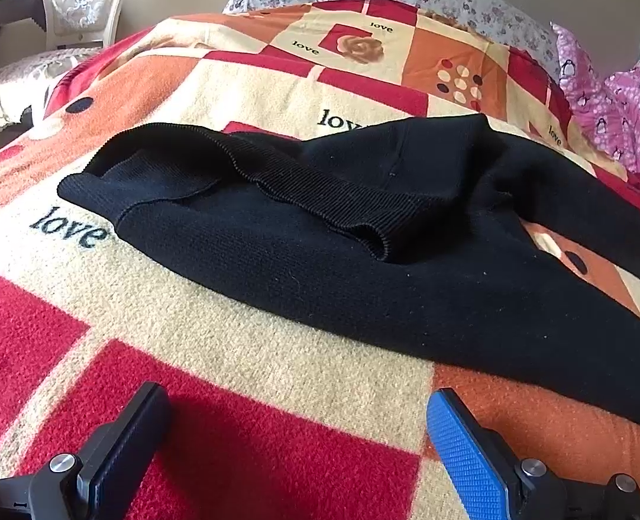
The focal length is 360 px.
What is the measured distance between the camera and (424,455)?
0.376 feet

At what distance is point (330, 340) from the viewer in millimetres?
148

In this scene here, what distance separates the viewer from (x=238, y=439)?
10.6cm

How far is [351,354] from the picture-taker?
0.476 feet

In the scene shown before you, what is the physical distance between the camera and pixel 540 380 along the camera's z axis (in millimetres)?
151

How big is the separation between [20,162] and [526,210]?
440mm

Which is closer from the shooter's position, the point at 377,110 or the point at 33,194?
the point at 33,194

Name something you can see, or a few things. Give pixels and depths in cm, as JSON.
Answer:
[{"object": "white chair", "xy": [67, 31], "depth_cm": 102.4}]

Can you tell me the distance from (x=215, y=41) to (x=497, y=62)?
67.1cm

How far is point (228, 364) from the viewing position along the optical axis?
0.13 meters

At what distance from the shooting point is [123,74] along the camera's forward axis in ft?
1.11

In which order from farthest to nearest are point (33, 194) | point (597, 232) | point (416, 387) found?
point (597, 232) → point (33, 194) → point (416, 387)

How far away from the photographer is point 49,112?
0.45m

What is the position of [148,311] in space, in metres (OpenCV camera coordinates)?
(-0.071, 0.020, 0.137)

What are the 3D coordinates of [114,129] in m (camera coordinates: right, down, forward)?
(-0.178, -0.120, 0.272)

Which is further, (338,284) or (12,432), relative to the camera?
(338,284)

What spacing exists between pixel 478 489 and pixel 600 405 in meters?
0.14

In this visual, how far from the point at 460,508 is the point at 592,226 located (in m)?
0.35
